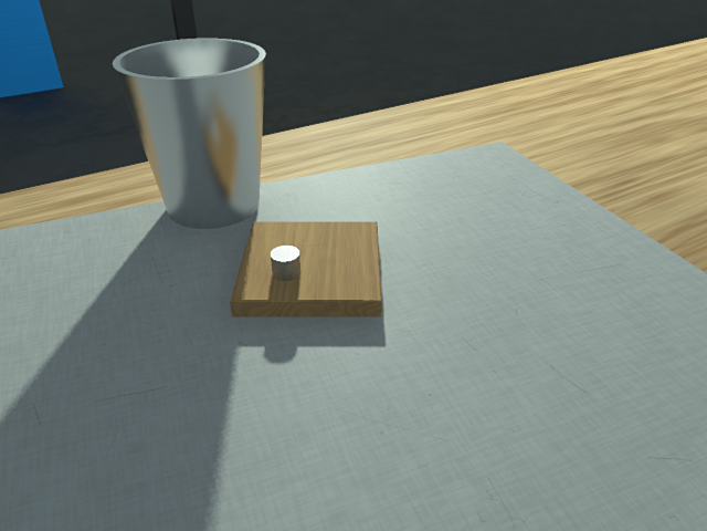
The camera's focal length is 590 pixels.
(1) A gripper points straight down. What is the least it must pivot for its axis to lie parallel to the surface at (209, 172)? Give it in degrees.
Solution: approx. 7°
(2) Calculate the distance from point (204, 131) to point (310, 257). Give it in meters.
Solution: approx. 0.074 metres
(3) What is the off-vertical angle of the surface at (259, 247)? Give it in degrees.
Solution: approx. 90°
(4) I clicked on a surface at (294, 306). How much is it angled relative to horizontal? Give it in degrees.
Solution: approx. 88°
